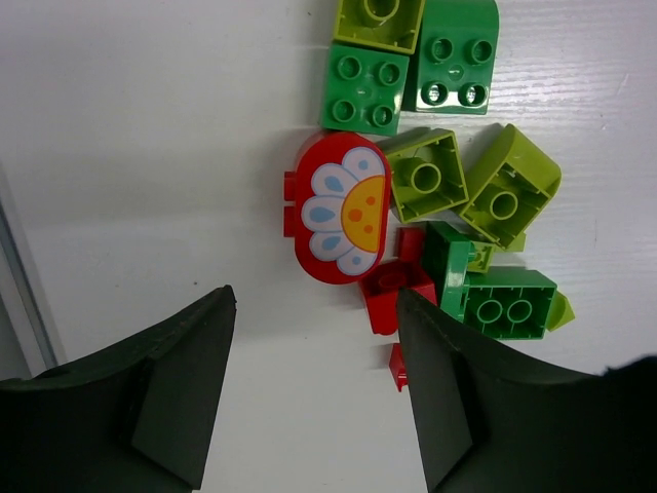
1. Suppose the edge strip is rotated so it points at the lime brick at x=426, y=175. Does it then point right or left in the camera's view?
Right.
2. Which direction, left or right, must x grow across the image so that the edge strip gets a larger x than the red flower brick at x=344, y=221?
Left.
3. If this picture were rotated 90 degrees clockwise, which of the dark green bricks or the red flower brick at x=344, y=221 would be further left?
The red flower brick.
